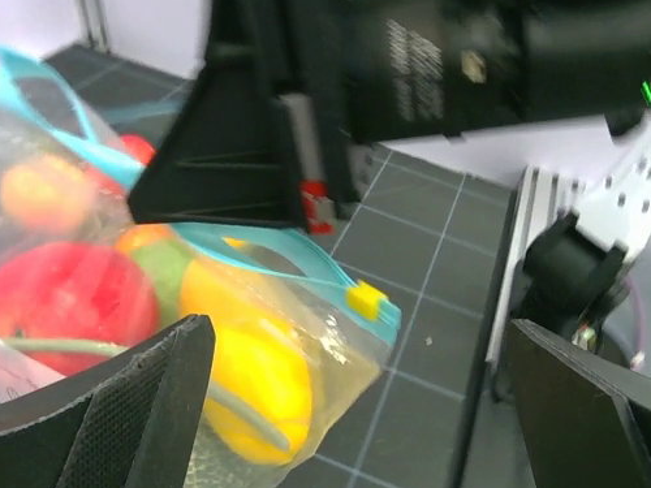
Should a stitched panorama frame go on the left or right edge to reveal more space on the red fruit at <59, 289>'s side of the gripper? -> left
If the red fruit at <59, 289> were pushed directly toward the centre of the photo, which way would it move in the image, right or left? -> right
